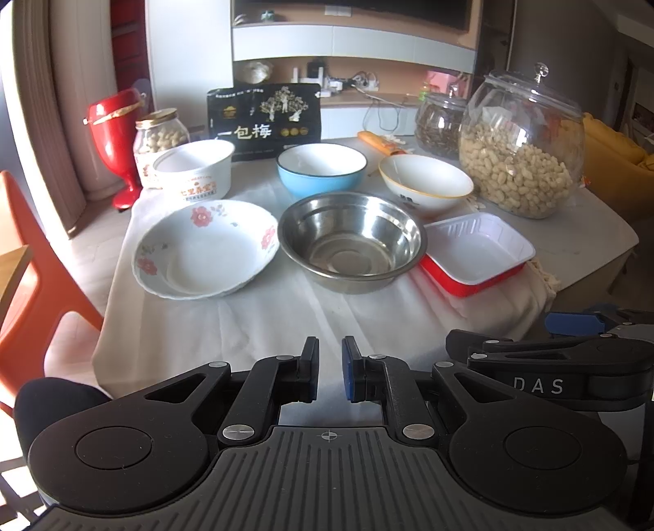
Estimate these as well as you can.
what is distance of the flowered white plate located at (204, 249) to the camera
385 mm
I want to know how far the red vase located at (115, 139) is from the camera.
964 mm
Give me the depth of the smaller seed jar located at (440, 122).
631 mm
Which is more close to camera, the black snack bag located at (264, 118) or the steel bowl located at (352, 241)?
the steel bowl
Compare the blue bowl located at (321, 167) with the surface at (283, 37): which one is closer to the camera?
the blue bowl located at (321, 167)
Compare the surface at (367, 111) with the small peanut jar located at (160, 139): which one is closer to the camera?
the small peanut jar located at (160, 139)
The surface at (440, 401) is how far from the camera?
82 mm
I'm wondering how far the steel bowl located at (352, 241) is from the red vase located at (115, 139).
1184 mm
